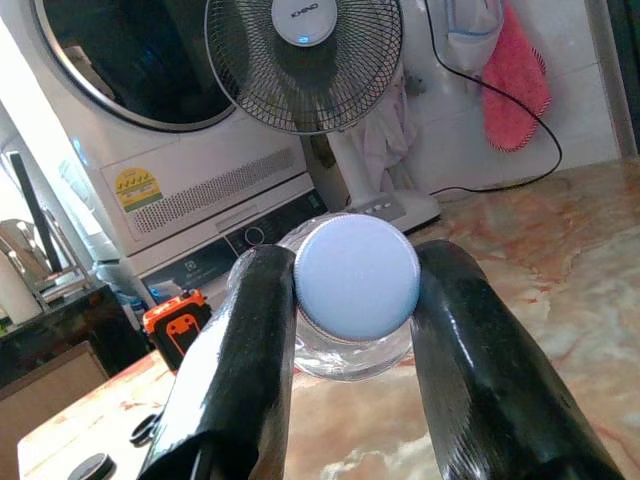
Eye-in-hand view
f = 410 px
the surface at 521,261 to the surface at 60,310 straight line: 91.7 cm
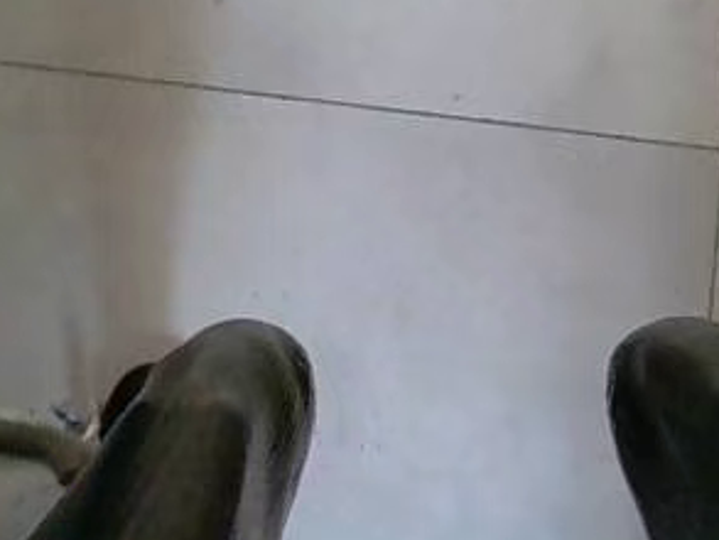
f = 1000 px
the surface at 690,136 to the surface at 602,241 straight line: 9.6 cm
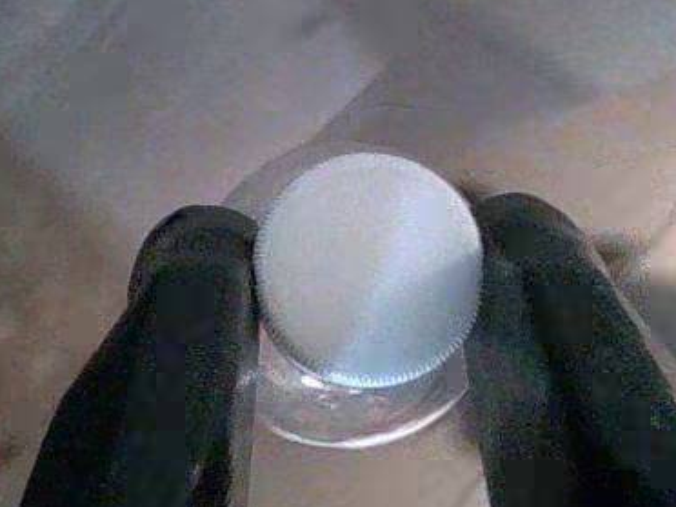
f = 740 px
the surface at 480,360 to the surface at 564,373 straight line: 2.5 cm
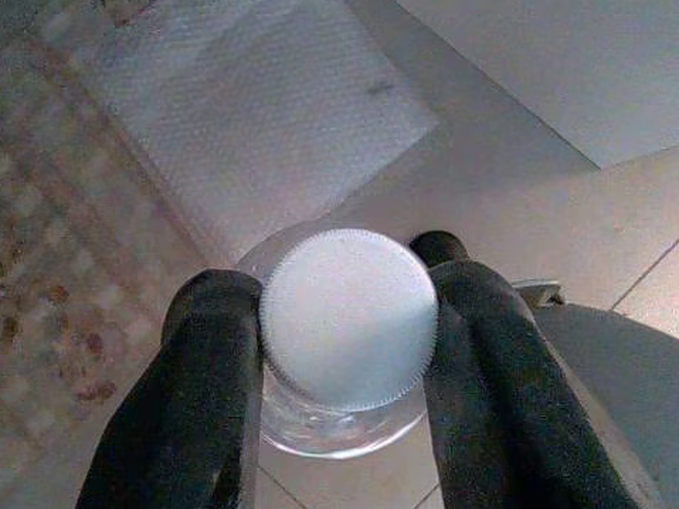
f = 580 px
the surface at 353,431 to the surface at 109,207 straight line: 60.7 cm
